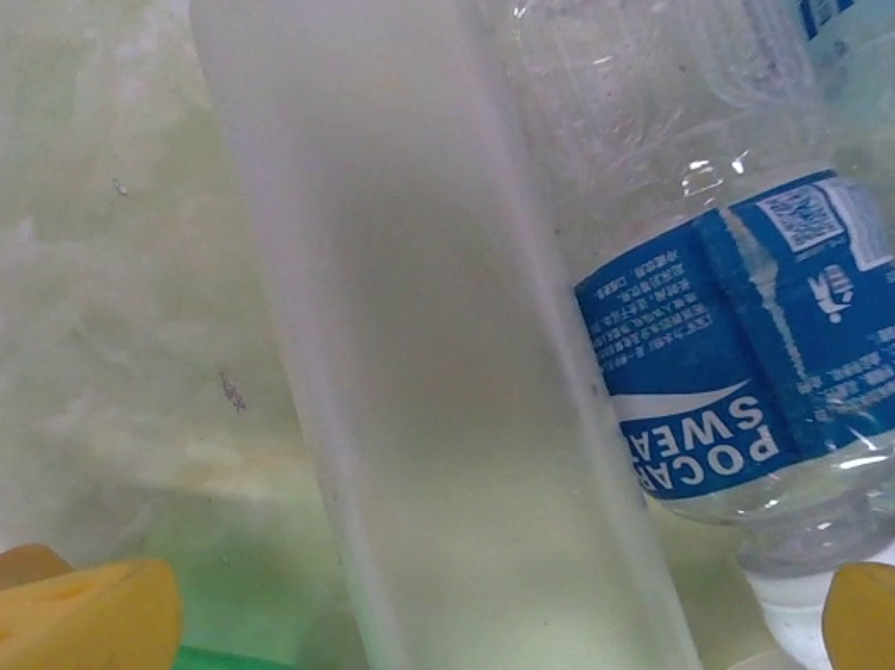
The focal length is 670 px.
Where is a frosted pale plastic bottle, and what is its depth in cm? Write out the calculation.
Pixel: (520, 616)
Opposite edges: (294, 395), (578, 325)
Size in pixels = sqrt((578 - 294)**2 + (395 - 325)**2) = 292 px
Real size ~ 5.4 cm
Depth = focal length * real size / size in pixels = 670 * 5.4 / 292 = 12.4 cm
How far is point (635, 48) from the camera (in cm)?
12.4
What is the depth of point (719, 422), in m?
0.12
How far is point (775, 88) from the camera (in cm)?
12.0
